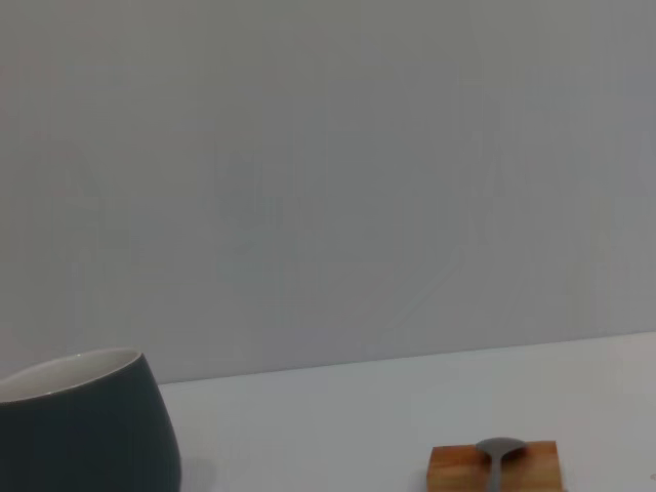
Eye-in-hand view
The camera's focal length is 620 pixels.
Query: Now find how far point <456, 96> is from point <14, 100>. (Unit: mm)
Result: 373 millimetres
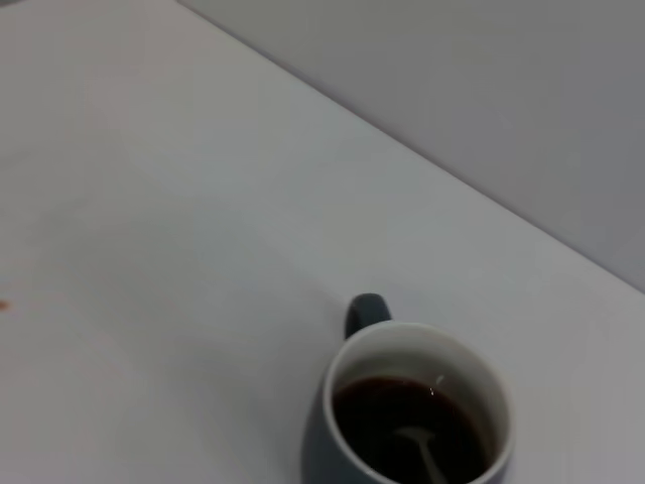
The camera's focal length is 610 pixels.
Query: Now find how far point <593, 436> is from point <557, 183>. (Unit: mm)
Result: 165 millimetres
